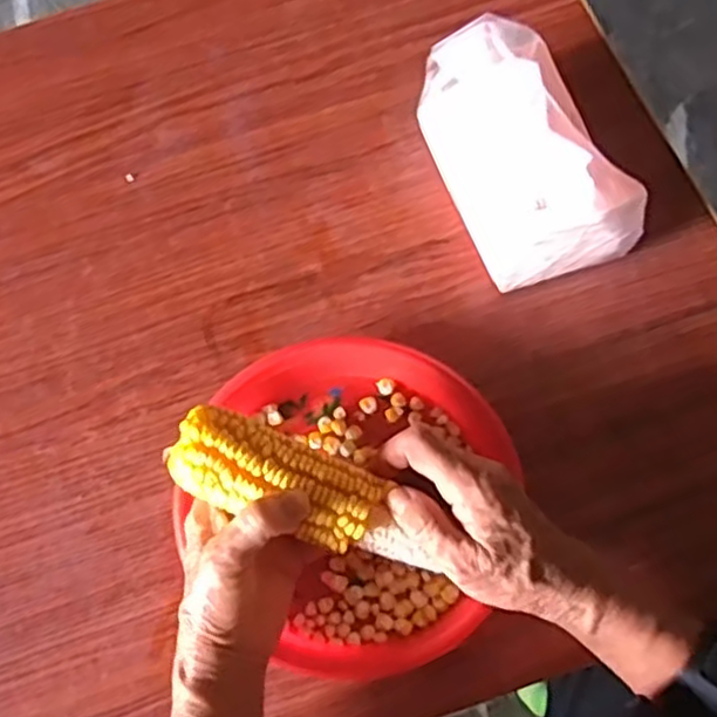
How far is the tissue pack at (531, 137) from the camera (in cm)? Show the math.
Edges: (468, 23), (591, 268)
Real size ≈ 18.2 cm
Size in pixels = √((591 - 468)² + (268 - 23)²) = 274 px
Focal length ≈ 790 px
Distance = focal length × real size / size in pixels = 790 × 18.2 / 274 = 52.5 cm
